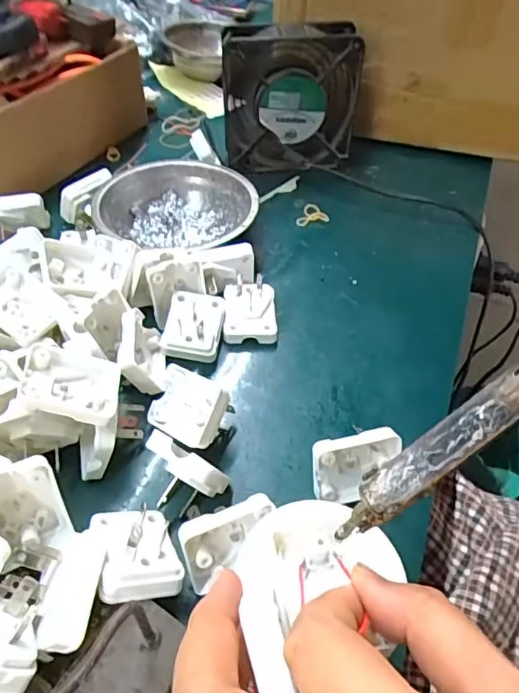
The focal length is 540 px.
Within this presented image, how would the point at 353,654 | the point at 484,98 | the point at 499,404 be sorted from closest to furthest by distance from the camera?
the point at 353,654
the point at 499,404
the point at 484,98

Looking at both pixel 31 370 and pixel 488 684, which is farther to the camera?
pixel 31 370

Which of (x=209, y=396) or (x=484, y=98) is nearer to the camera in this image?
(x=209, y=396)

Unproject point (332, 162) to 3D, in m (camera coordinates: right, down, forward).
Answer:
(0.072, -0.180, 0.524)

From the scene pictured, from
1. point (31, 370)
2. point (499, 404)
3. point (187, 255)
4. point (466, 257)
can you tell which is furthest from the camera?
point (466, 257)

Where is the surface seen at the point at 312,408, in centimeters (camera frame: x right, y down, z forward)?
(3.3, 3.9, 33.9)

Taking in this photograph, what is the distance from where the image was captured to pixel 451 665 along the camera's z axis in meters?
0.154

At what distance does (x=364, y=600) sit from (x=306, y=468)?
132 millimetres

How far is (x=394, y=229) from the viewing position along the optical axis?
0.468 m

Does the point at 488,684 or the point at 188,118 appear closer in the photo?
the point at 488,684

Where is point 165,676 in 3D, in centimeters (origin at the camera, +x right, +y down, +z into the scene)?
(-3.9, 13.7, 22.2)

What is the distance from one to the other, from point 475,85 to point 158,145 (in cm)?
31.2

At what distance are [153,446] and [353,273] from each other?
23.0 cm

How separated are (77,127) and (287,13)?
0.773 ft

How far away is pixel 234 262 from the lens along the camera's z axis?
0.386m

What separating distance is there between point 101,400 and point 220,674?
0.570ft

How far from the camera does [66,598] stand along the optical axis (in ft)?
0.745

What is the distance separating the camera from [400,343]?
1.241ft

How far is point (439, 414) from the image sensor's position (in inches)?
13.07

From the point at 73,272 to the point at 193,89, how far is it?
1.245 feet

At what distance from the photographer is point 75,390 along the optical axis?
286 millimetres

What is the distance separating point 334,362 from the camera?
14.31 inches

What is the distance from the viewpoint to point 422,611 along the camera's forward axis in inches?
6.52
